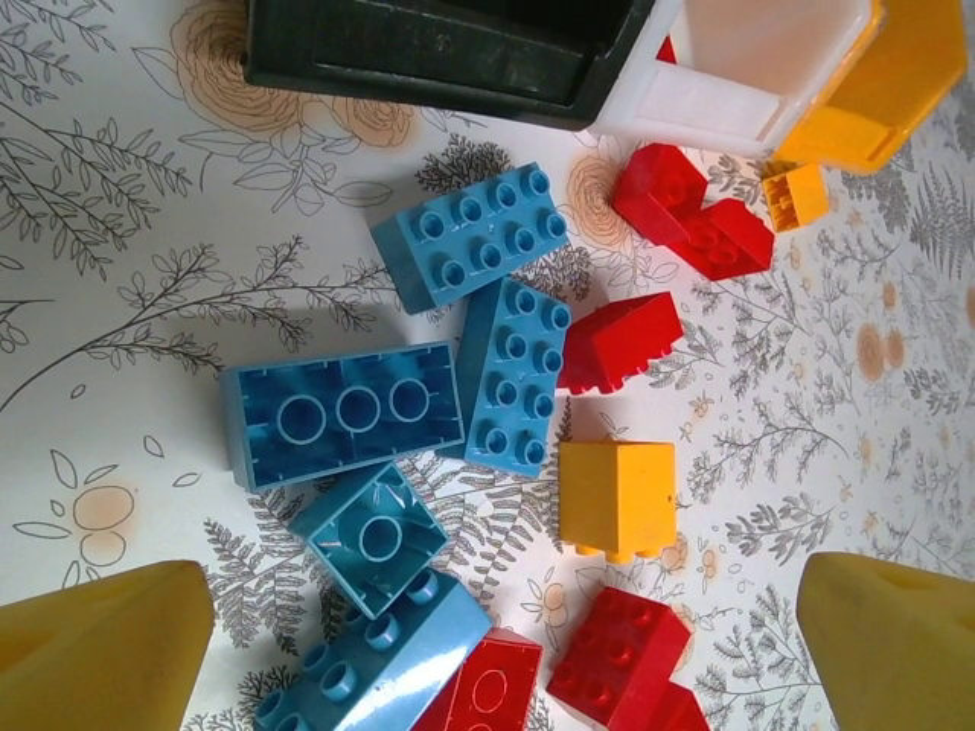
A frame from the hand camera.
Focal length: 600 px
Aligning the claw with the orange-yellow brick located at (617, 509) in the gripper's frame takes 4 centimeters right and 6 centimeters down.
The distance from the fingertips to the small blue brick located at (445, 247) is 12 centimeters.
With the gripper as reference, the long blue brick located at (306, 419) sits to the left.
